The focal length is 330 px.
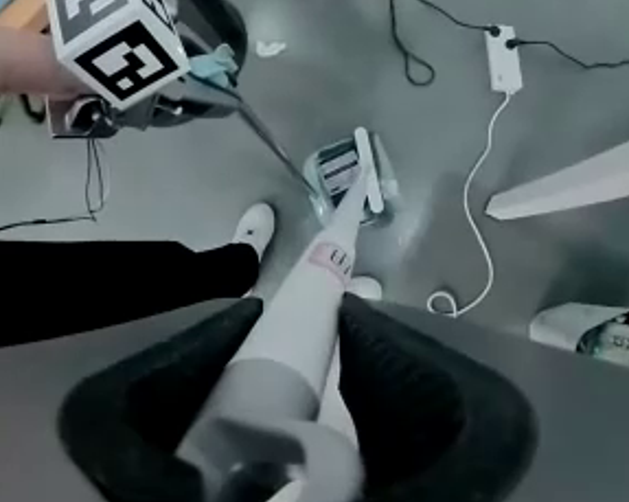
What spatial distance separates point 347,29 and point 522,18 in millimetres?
611

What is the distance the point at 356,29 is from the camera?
901 millimetres

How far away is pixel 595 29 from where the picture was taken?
0.775m

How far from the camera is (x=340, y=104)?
3.030ft

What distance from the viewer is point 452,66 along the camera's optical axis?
2.838 feet

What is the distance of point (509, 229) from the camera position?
877 mm

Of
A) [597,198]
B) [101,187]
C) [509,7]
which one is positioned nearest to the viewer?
[597,198]

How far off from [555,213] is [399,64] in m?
0.645

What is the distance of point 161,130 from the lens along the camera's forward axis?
1018mm

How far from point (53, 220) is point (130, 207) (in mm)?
398

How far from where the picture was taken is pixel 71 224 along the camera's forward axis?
42.92 inches

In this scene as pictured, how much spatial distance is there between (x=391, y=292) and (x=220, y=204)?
1.835 ft

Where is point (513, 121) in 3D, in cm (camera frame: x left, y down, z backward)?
(-60.2, -34.5, -85.2)

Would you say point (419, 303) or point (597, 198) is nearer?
point (597, 198)

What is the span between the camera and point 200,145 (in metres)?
0.997

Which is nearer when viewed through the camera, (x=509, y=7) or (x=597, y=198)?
(x=597, y=198)

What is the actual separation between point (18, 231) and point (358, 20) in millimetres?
1609

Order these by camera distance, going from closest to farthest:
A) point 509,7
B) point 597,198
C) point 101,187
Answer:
point 597,198 < point 509,7 < point 101,187

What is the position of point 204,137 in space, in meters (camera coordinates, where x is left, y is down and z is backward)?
(0.359, -0.355, -0.994)

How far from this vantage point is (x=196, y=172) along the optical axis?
39.46 inches

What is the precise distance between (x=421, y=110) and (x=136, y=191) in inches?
38.16

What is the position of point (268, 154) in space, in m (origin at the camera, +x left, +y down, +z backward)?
(0.140, -0.286, -0.965)

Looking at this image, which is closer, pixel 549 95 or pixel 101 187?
pixel 549 95
